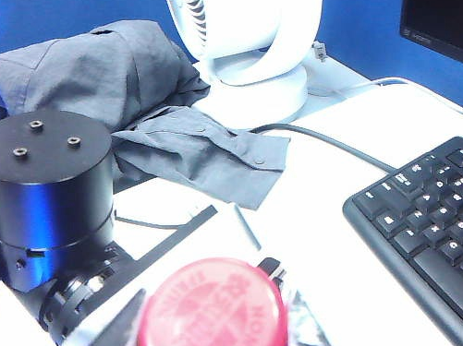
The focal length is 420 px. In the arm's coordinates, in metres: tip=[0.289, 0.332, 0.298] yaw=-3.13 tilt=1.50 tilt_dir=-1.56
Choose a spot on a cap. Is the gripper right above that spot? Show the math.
Cap: pixel (212, 307)
Going straight down, the gripper lands at: (218, 295)
Error right in the image ≈ 0.001 m
Error up in the image ≈ -0.008 m
Image right, in the arm's axes = (cos(yaw), sin(yaw)) = (cos(-3.13), sin(-3.13)) = (-1.000, -0.012)
Image up, in the arm's axes = (-sin(yaw), cos(yaw)) = (0.012, -1.000)
Move = error right × image right + error up × image up = 0.001 × (-1.000, -0.012) + (-0.008) × (0.012, -1.000) = (-0.001, 0.008) m
Goal = tip + move = (0.289, 0.332) + (-0.001, 0.008) = (0.288, 0.340) m
Length of the move = √((-0.001)² + 0.008²) = 0.008 m
Lined up (within 0.02 m)? 0.008 < 0.02, so yes
